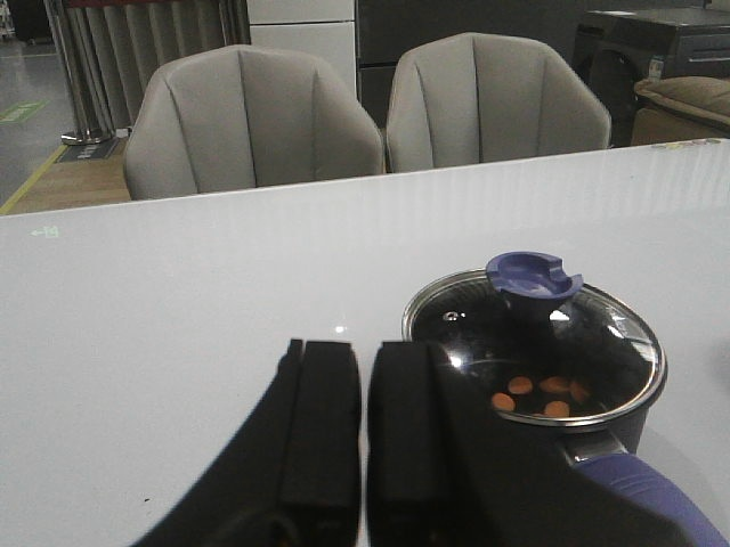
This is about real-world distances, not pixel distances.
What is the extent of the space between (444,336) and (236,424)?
0.183 metres

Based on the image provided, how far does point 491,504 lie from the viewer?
68mm

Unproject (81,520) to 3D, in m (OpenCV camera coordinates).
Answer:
(-0.187, 0.178, 0.374)

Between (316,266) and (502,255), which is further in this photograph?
(316,266)

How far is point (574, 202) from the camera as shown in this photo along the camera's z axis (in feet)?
2.642

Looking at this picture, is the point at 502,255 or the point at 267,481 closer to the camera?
the point at 267,481

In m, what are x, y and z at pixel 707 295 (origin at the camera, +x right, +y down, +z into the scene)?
(0.354, 0.047, 0.587)

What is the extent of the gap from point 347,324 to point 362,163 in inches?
23.42

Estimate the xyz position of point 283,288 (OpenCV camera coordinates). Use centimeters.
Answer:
(-9.1, 4.3, 62.2)

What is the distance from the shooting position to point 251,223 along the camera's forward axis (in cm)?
77.5

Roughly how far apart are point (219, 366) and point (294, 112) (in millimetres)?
724

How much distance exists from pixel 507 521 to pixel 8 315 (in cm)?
65.8

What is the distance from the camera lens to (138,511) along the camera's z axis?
0.379 metres

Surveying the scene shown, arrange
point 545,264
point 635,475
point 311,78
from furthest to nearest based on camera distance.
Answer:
point 311,78 > point 545,264 > point 635,475

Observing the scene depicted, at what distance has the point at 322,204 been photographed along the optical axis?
82.9 cm

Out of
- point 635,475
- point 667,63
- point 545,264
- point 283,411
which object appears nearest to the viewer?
point 283,411

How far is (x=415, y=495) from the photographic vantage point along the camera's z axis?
0.080 m

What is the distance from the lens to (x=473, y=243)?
2.319ft

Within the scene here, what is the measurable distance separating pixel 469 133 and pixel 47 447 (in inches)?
39.92

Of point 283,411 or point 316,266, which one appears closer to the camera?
point 283,411

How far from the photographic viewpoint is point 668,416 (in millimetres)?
438

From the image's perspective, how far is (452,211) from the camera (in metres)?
0.795

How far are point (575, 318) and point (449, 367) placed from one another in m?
0.301
